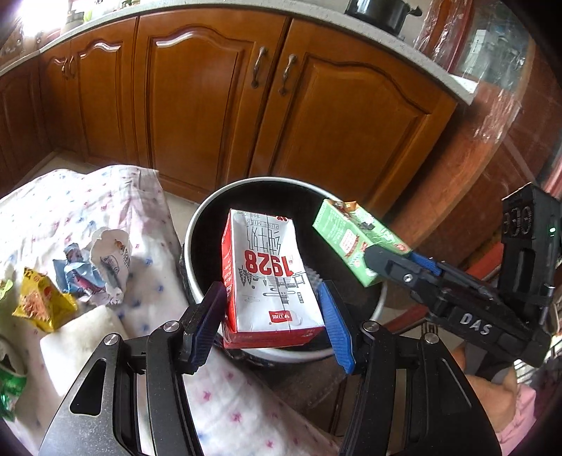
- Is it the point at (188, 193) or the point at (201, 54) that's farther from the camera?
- the point at (188, 193)
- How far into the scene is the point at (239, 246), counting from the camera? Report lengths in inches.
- 4.8 inches
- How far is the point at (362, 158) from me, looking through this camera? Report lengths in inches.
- 20.7 inches
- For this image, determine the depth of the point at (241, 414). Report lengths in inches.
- 4.5 inches
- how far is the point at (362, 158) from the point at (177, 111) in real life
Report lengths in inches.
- 21.8 inches
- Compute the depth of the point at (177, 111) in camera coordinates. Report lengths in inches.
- 21.3 inches
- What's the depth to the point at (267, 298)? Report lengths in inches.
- 4.1 inches
